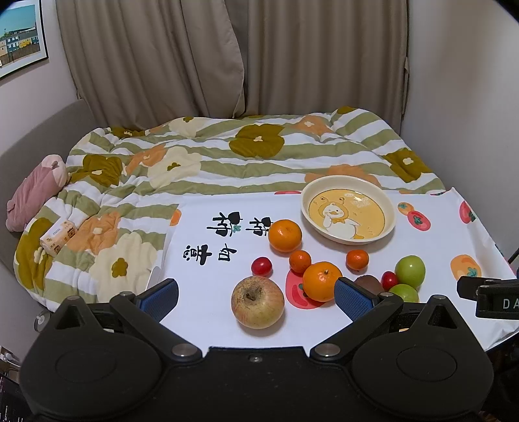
Q1. Determine the 3D coordinates of the apple in the camera frame, defined as x right, y down, z forward, and express them in cm.
A1. [0.3, 9.8, 29.9]

Q2. Provide the 3D position vector of the tissue pack in the camera's frame, axes x right, y down, z forward, in cm.
A2. [-72.0, 3.5, 66.5]

